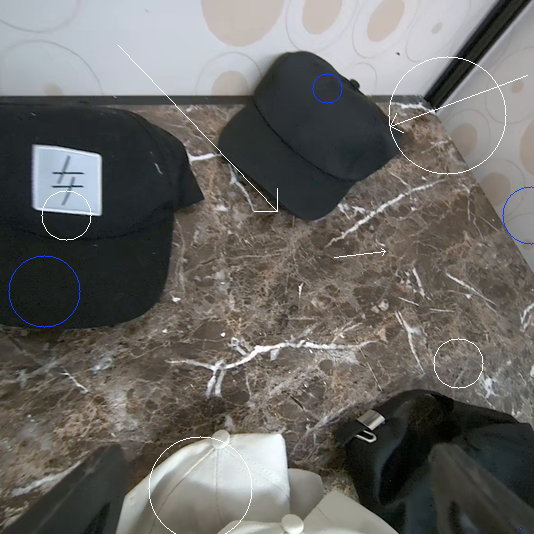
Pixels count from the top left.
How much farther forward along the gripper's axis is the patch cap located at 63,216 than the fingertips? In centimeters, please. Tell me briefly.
19.7 cm.
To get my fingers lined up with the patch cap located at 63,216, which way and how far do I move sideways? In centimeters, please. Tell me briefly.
Roughly 17.8 cm left for the patch cap located at 63,216.
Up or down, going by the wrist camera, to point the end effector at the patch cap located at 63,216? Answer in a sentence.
That's a move up.
